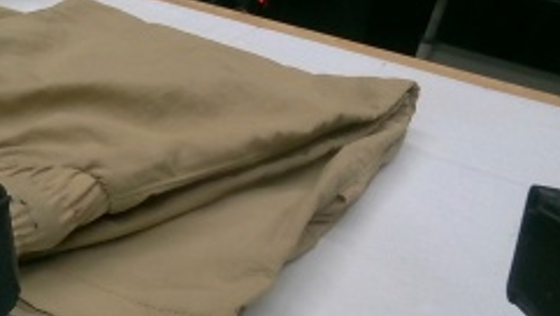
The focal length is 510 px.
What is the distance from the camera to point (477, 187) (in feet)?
0.940

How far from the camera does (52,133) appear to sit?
0.741 ft

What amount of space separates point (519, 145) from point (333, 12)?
57.98 inches

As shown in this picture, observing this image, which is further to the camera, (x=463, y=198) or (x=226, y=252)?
(x=463, y=198)

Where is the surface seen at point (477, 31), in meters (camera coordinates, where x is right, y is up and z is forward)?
(0.572, 0.369, 1.579)

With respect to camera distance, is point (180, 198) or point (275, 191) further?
point (275, 191)

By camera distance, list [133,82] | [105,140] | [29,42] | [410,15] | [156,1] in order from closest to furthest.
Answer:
[105,140] < [133,82] < [29,42] < [156,1] < [410,15]

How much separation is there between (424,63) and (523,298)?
411mm

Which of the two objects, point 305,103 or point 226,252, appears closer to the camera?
point 226,252

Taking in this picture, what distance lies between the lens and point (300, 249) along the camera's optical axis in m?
0.209

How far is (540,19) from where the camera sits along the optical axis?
4.944 feet

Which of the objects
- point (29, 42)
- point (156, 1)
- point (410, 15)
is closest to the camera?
point (29, 42)

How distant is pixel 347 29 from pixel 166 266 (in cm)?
160.6

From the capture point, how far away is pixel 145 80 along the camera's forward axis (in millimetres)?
264

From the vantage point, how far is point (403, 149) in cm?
30.9

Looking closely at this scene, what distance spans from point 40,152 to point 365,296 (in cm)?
15.1

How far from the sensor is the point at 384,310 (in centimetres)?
19.1

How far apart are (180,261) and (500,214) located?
168mm

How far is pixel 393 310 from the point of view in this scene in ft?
0.630

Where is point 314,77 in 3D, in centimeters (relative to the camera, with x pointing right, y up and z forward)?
(2.1, 5.1, 33.2)

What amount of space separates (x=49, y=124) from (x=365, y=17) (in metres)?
1.504

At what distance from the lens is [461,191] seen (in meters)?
0.278

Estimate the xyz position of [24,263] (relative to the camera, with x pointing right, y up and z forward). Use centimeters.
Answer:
(-9.3, -3.8, 17.2)
